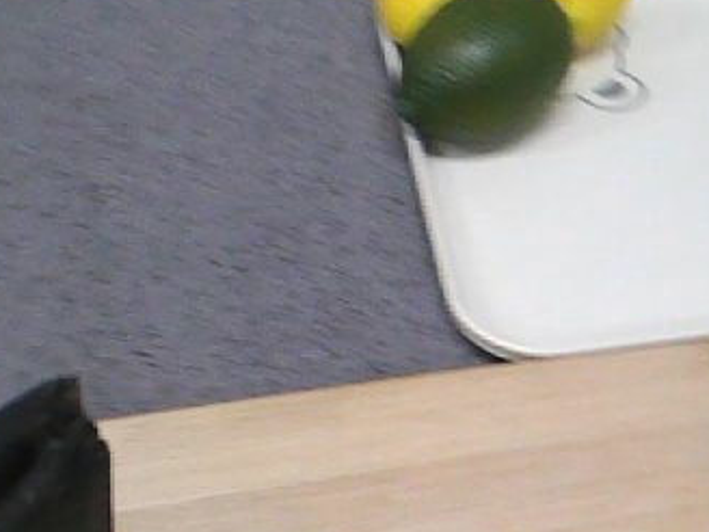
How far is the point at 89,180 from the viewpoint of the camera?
0.462 metres

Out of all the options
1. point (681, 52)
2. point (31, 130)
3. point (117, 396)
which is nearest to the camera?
point (117, 396)

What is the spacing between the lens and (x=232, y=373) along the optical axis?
14.98 inches

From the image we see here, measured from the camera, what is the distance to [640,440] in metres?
0.337

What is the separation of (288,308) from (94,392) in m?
0.075

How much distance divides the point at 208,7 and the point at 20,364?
25.3 centimetres

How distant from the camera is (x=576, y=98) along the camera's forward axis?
50.6 centimetres

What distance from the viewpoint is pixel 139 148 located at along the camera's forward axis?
0.478m

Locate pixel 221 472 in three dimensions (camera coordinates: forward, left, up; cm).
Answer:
(33.1, 4.0, -6.3)

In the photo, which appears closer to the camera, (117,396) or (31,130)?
(117,396)

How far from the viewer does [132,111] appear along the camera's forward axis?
0.499 meters

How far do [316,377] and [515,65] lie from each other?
15.6 centimetres

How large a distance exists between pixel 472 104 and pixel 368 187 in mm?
57

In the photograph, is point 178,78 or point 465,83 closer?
point 465,83

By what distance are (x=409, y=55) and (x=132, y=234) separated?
136 mm

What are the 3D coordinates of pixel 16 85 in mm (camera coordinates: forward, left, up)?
(513, 157, 85)

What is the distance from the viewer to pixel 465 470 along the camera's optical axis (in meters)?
0.330

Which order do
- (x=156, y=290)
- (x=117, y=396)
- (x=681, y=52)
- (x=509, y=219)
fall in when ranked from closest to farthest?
(x=117, y=396), (x=156, y=290), (x=509, y=219), (x=681, y=52)

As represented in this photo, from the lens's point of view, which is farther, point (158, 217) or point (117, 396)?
point (158, 217)

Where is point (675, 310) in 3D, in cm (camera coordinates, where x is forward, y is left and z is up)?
(39.8, -12.3, -1.7)

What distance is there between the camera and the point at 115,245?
432mm

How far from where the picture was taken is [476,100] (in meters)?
0.437

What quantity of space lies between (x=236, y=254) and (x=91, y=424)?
0.321 m
